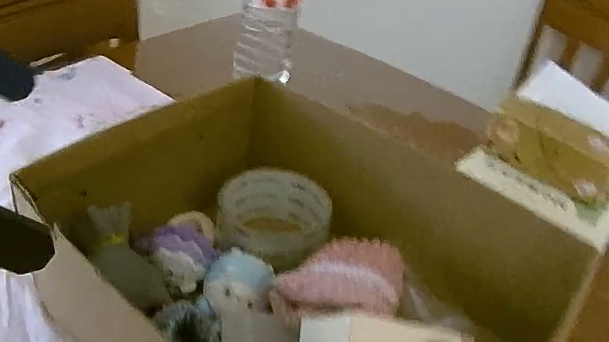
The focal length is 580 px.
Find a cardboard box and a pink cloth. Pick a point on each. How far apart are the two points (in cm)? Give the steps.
Cardboard box: pixel (484, 253), depth ≈ 38.1 cm
Pink cloth: pixel (350, 274), depth ≈ 31.9 cm
Difference across the image ≈ 9.0 cm
Depth difference = 38.1 - 31.9 = 6.2 cm
Straight-line distance = sqrt(difference across the image^2 + depth difference^2) = sqrt(9.0^2 + 6.2^2) = 10.9 cm
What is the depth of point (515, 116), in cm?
53.6
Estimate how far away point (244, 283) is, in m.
0.35
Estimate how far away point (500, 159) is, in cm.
55.9
